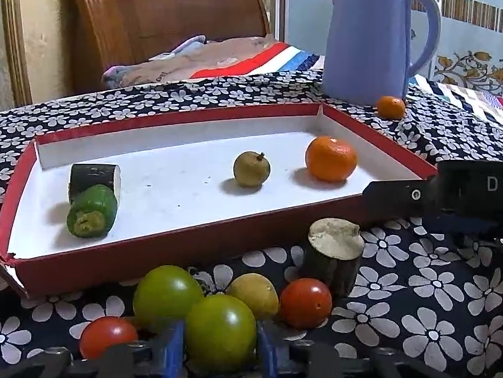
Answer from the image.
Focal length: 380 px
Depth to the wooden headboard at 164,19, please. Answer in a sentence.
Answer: The distance between the lens and the wooden headboard at 164,19 is 138.7 centimeters.
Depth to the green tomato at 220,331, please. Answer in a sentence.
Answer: The distance between the lens and the green tomato at 220,331 is 14.3 centimeters.
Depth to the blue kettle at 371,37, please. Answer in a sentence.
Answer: The distance between the lens and the blue kettle at 371,37 is 50.8 centimeters.
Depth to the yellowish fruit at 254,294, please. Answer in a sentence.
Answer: The distance between the lens and the yellowish fruit at 254,294 is 17.7 centimeters.
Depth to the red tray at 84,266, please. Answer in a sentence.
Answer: The distance between the lens and the red tray at 84,266 is 18.3 centimeters.
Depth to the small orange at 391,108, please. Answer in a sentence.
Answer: The distance between the lens and the small orange at 391,108 is 48.5 centimeters.
